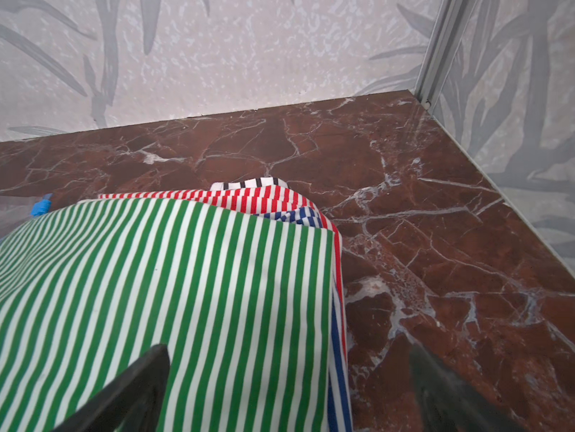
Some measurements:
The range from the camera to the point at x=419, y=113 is 38.8 centimeters.
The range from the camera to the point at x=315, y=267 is 16.8 centimeters.
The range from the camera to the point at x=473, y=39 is 36.2 centimeters.
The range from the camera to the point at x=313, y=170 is 32.4 centimeters.
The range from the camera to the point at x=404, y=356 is 18.9 centimeters.
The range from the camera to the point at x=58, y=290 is 16.2 centimeters.
